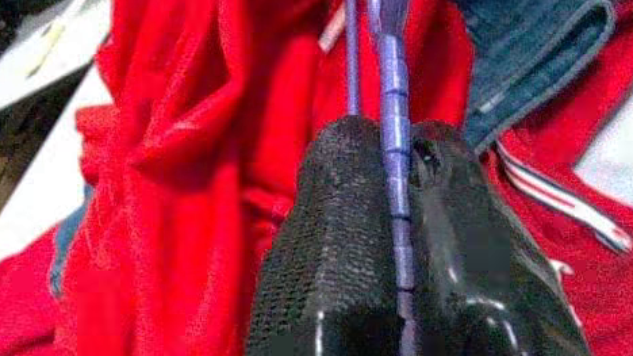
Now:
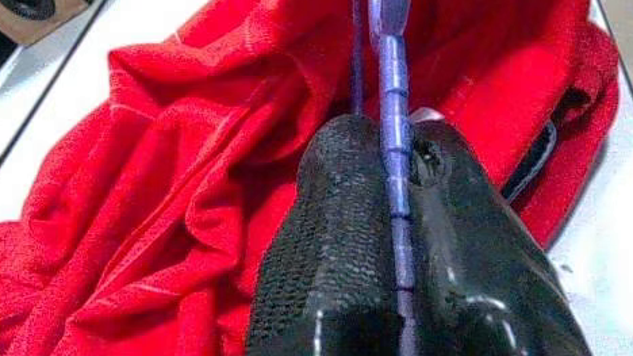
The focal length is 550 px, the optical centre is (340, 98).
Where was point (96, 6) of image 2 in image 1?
out of view
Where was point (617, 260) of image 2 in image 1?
out of view
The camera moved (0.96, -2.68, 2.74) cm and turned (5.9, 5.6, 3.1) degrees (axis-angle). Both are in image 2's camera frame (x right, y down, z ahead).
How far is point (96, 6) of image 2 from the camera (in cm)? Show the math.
In image 1: out of view, so can't triangulate
Depth by eye ≈ 94.2 cm
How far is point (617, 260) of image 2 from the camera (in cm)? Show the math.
In image 1: out of view, so can't triangulate
Depth by eye ≈ 21.0 cm
